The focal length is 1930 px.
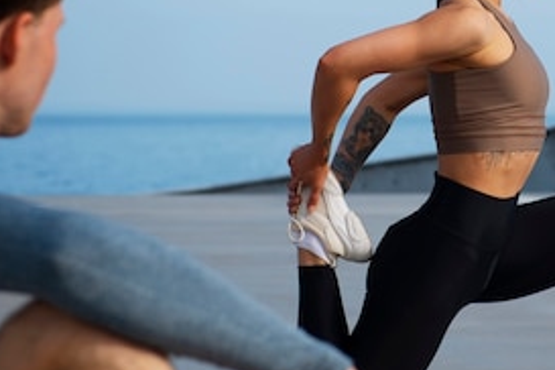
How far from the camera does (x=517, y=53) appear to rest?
4814 millimetres

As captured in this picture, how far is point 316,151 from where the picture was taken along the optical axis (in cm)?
478

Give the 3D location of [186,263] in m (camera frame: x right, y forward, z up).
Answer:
(-0.09, 1.93, -0.08)

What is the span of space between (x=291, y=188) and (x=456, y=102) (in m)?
0.47

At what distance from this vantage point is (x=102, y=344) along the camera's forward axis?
1929 millimetres

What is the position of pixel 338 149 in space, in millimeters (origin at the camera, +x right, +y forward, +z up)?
(168, 5329, 98)

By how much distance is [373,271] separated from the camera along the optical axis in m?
4.80

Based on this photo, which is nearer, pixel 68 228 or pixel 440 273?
pixel 68 228

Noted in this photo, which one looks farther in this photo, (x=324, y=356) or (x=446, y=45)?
(x=446, y=45)

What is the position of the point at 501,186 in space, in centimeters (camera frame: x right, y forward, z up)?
(56, 482, 0)

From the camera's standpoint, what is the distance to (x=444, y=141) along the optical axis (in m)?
4.84

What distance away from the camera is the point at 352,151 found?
5242 millimetres

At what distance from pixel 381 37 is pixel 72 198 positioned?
15000mm

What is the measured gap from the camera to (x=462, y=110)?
4.80m

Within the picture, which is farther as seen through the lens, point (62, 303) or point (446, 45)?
point (446, 45)

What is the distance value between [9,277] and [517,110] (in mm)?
3056

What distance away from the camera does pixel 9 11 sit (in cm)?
210

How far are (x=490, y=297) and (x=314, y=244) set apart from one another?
50cm

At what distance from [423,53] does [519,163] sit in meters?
0.40

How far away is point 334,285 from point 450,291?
0.34 meters

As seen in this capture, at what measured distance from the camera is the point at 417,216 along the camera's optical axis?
482cm
